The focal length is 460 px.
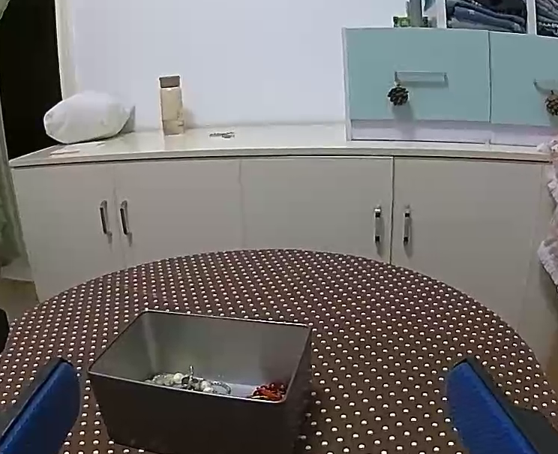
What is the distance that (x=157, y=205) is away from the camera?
1219mm

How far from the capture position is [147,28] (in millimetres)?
1530

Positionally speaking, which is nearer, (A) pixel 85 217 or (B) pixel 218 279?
(B) pixel 218 279

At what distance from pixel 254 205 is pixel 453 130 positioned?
0.541 metres

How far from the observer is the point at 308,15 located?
1.405 m

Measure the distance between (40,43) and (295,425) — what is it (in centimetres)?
245.9

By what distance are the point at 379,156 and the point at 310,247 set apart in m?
0.284

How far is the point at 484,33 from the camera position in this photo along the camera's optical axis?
3.262 ft

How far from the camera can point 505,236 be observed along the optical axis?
3.438 feet

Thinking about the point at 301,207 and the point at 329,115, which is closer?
the point at 301,207

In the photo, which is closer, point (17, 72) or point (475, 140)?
point (475, 140)

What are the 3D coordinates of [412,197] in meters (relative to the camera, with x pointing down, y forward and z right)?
(-0.070, 1.073, 0.317)

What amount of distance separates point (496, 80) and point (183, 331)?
101.2 cm

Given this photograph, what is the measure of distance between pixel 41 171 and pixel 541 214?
4.560 feet

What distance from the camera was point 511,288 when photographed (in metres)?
1.085

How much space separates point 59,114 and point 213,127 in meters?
0.552

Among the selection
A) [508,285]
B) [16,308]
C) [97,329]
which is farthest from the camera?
[16,308]

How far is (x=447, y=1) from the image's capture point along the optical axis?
100.8 centimetres

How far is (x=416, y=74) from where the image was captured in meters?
1.067

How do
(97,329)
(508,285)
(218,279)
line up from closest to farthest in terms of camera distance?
(97,329) < (218,279) < (508,285)

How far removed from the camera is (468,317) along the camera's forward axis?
0.451 m

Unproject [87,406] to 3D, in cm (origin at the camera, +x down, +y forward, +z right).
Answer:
(15.0, 34.4, -15.9)

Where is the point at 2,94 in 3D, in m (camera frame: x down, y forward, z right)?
(-0.780, 2.285, -1.607)
